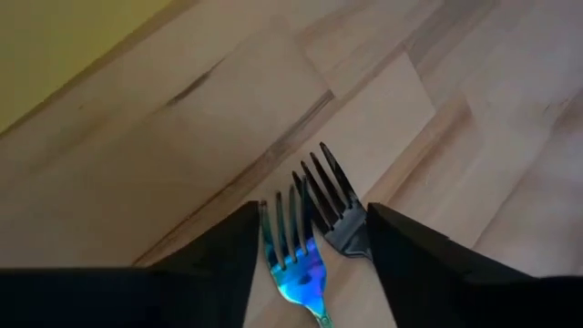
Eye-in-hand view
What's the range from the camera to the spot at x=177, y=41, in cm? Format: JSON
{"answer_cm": 10.8}
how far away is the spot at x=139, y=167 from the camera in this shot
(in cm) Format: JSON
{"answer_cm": 10.6}
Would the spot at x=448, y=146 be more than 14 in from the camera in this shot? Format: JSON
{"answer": false}
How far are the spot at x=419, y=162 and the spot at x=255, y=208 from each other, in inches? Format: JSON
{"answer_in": 4.5}
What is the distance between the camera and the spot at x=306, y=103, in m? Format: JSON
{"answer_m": 0.135}
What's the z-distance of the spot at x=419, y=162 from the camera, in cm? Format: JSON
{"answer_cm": 17.0}
